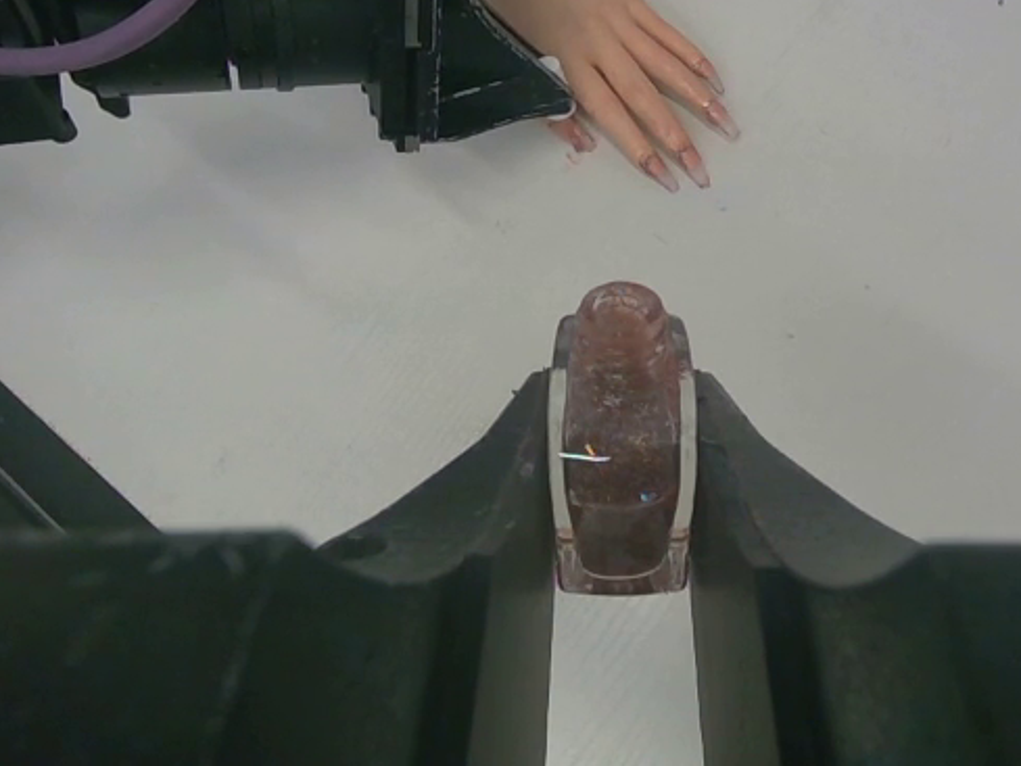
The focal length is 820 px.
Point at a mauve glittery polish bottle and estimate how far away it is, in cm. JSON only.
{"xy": [627, 433], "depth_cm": 11.2}
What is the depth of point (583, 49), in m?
0.436
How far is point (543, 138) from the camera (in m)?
0.455
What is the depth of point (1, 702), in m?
0.031
